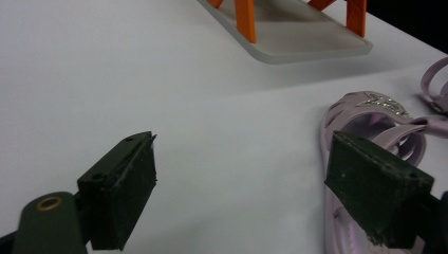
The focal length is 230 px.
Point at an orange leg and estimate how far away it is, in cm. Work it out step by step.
Position in the image: (359, 10)
Endpoints: (347, 18), (365, 18)
Size in pixels = 365 - 347 = 18 px
Real size ≈ 2.9 cm
Depth = focal length · real size / size in pixels = 230 · 2.9 / 18 = 37.1 cm
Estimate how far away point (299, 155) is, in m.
0.192
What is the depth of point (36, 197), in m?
0.125
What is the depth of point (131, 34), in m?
0.265
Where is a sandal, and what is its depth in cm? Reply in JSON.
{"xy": [439, 103], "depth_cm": 27.7}
